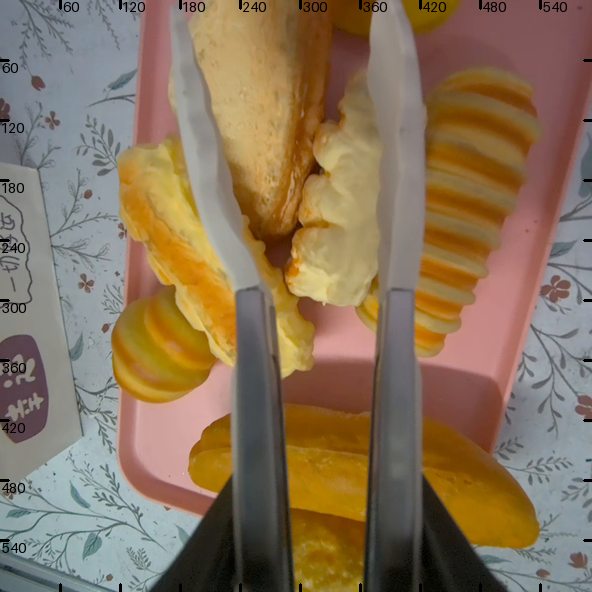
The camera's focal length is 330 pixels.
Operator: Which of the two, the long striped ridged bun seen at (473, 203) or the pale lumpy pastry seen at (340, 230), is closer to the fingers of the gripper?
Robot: pale lumpy pastry
